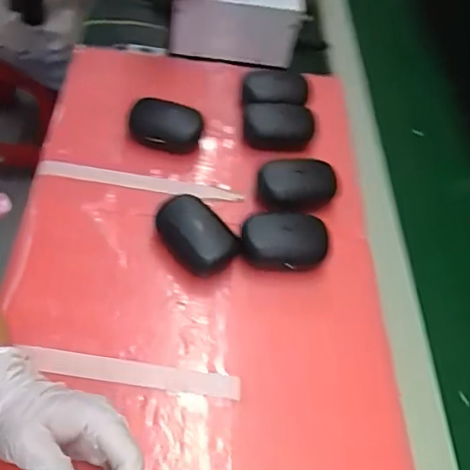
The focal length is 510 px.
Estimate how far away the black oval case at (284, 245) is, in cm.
48.8
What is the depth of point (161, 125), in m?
0.56
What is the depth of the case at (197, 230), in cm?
48.1
